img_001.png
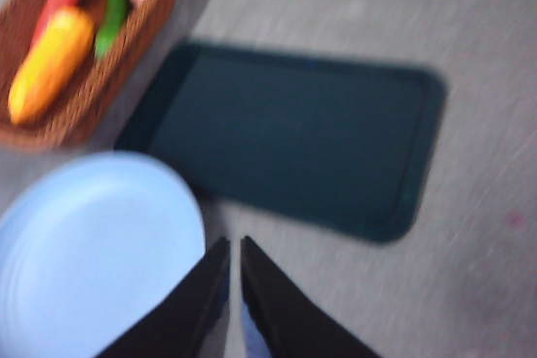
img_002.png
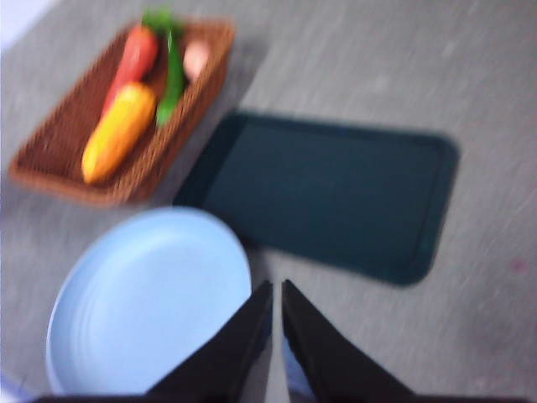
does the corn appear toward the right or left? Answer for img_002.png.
left
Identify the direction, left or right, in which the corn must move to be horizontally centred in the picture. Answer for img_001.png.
right
